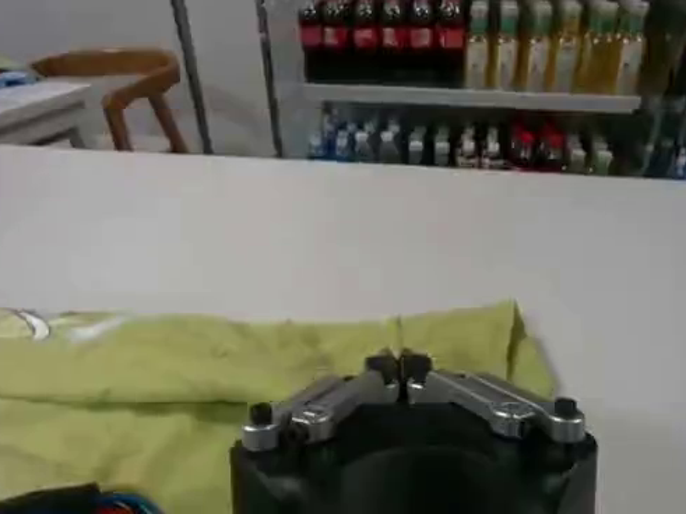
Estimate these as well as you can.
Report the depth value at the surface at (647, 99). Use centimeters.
Close to 103.2 centimeters.
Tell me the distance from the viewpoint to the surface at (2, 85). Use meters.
Its depth is about 1.065 meters.
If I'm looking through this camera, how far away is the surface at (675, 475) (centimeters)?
Depth: 20.4 centimeters.
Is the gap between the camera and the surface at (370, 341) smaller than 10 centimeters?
No.
